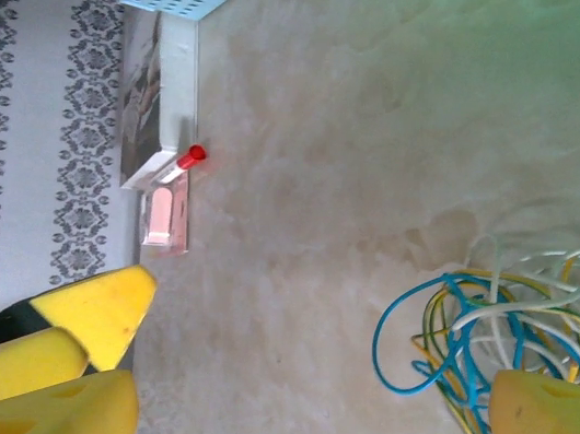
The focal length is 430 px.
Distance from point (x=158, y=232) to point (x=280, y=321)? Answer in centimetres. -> It comes to 24.7 cm.
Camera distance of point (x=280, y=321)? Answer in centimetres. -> Point (x=280, y=321) sits about 29.6 cm away.
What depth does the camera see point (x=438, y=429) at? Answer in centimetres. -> 18.2 cm or so.
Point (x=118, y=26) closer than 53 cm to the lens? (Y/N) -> N
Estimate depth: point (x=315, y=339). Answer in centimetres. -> Point (x=315, y=339) sits about 26.2 cm away.
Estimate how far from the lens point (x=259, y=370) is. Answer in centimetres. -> Looks like 31.5 cm.
